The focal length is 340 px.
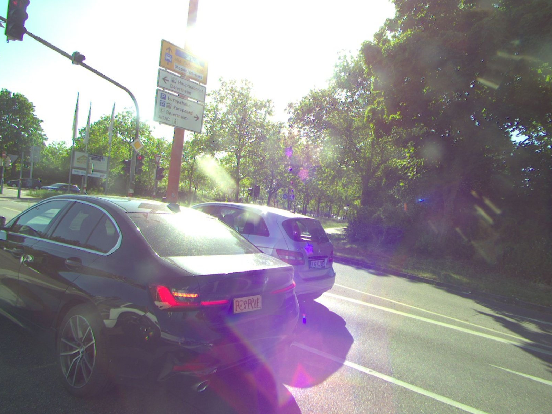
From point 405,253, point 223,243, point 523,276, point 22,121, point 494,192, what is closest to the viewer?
point 223,243

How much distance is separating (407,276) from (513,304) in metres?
3.11

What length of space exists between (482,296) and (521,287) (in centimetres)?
218

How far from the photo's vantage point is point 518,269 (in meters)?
11.0

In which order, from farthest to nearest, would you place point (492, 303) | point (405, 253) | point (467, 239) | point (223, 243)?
point (405, 253) > point (467, 239) > point (492, 303) > point (223, 243)

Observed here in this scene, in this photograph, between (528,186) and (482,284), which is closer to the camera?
(482,284)

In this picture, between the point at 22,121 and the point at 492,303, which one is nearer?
the point at 492,303

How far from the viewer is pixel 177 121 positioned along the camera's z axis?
43.7 ft

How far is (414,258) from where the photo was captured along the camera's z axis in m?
13.5

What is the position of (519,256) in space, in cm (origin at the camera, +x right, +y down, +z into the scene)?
(832, 162, 1117)

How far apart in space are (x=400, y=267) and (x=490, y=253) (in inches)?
129

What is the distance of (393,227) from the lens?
15135 mm

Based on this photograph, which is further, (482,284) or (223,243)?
(482,284)

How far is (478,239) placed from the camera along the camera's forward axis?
12714mm

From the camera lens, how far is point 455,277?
434 inches

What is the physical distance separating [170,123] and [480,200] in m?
14.7

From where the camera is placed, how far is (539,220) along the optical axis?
13.5 meters

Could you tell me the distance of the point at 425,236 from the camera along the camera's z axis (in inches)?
573

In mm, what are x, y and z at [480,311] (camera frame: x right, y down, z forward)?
(4566, 2250, 7337)

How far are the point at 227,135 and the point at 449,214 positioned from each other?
31.0 metres

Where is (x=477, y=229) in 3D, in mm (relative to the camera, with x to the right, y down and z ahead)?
(7903, 844, 12953)

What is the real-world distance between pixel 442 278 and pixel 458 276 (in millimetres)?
1062

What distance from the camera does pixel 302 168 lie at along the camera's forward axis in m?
34.9
